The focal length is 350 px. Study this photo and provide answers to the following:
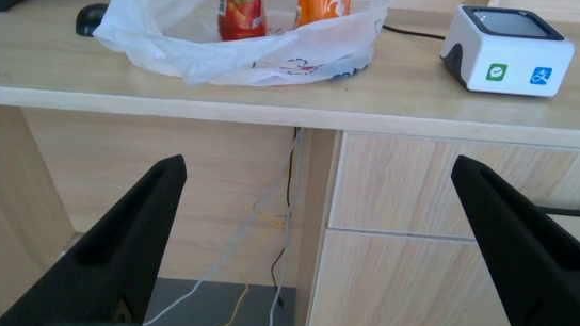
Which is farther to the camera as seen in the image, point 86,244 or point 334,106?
point 334,106

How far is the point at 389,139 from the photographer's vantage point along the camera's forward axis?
34.2 centimetres

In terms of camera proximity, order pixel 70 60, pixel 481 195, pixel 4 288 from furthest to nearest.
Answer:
pixel 4 288
pixel 70 60
pixel 481 195

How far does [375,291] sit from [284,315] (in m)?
0.78

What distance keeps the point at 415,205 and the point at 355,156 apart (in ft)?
0.32

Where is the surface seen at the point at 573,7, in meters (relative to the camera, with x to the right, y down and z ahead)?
(0.571, -0.313, 0.715)

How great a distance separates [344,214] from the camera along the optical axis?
0.40 m

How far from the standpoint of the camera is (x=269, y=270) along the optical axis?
47.20 inches

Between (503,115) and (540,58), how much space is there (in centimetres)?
7.9

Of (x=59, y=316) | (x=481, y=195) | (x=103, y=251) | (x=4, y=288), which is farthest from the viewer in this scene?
(x=4, y=288)

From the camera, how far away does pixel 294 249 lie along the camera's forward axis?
1114mm

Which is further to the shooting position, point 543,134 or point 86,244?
point 543,134

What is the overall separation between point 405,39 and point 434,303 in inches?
15.54

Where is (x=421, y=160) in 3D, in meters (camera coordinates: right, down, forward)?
(0.134, -0.002, 0.354)

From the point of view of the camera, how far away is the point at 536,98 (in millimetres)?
384

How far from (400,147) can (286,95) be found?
12.3cm

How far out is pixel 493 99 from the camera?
0.37 metres

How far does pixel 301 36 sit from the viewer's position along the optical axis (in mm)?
351

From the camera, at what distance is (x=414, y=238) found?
41.7 cm

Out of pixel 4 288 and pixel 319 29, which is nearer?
pixel 319 29

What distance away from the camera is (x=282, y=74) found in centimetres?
35.4

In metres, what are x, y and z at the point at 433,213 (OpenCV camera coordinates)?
(0.163, 0.058, 0.393)

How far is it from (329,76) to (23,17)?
1.592 feet
